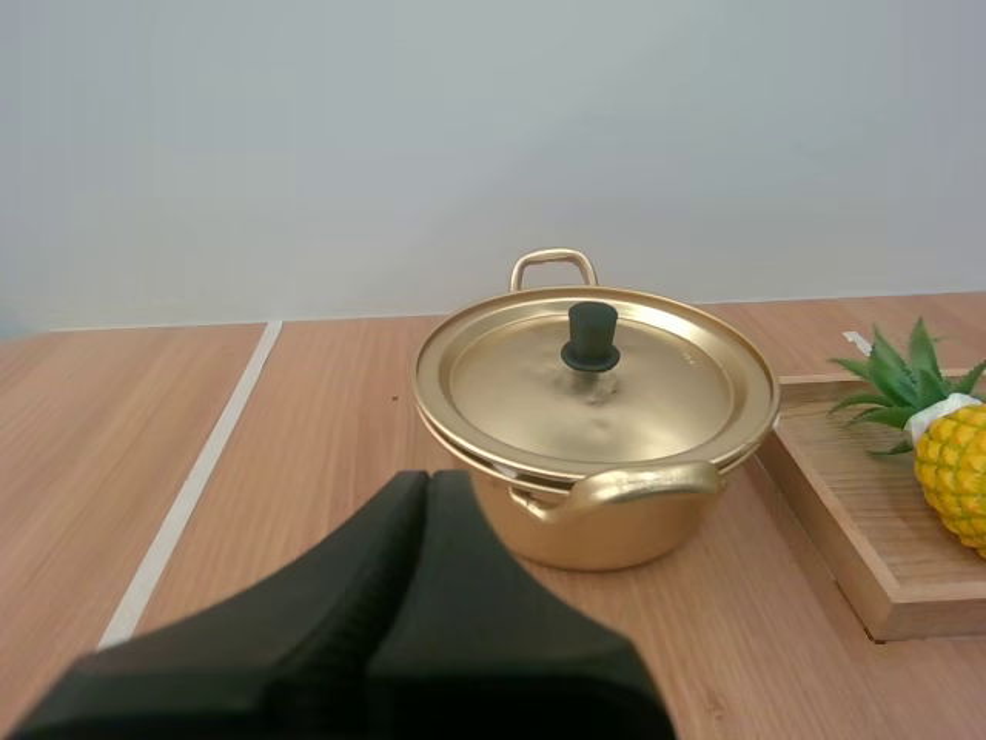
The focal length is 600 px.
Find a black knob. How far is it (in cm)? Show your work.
Pixel: (590, 336)
Opposite edges: (590, 302), (590, 372)
Apparent span = 372 - 302 = 70 px
True span ≈ 3.2 cm
Distance from the camera = focal length · true span / apparent span = 600 · 3.2 / 70 = 27.4 cm
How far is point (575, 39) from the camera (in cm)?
39.2
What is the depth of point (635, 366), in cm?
28.6
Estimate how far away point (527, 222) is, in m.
0.457
